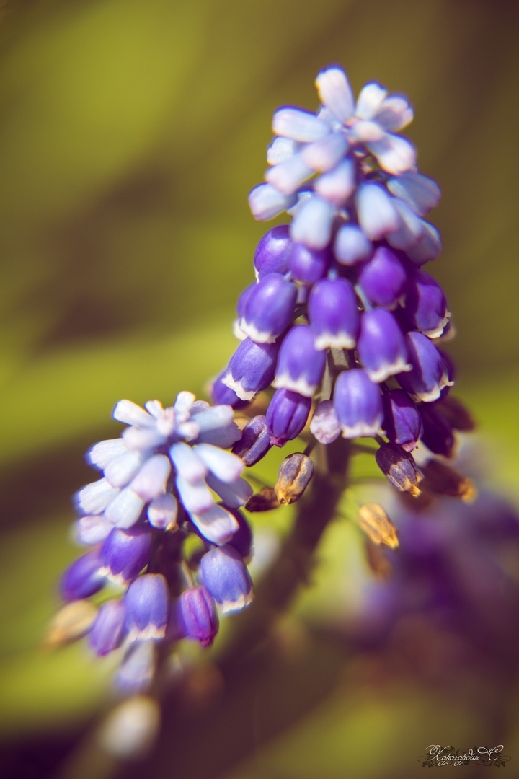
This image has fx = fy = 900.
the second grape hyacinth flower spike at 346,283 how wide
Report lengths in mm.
roughly 14 mm
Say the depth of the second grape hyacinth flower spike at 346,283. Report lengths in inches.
roughly 2.4 in
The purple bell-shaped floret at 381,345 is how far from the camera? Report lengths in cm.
roughly 6.2 cm
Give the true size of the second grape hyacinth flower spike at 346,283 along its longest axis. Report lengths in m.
roughly 0.030 m
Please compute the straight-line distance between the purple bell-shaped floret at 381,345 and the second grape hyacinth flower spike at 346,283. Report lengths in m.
roughly 0.005 m
